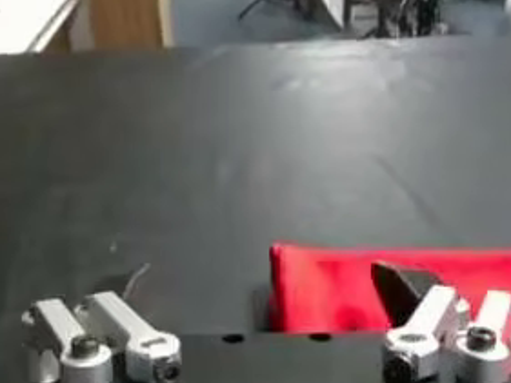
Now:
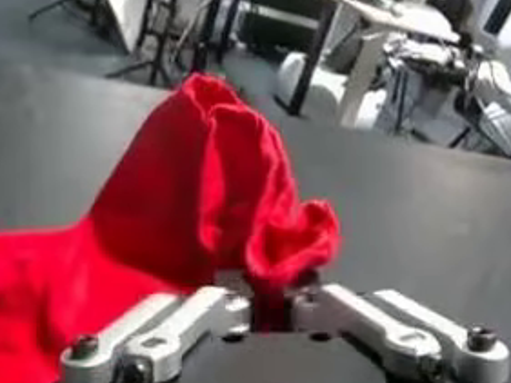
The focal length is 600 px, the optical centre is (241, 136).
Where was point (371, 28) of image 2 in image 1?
out of view
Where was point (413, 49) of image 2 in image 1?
out of view
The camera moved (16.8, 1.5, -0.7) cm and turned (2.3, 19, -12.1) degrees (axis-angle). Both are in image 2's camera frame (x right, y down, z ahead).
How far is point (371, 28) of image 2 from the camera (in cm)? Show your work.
In image 1: out of view, so can't triangulate
Estimated depth ≈ 167.7 cm
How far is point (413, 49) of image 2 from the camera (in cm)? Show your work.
In image 1: out of view, so can't triangulate
Estimated depth ≈ 222.1 cm
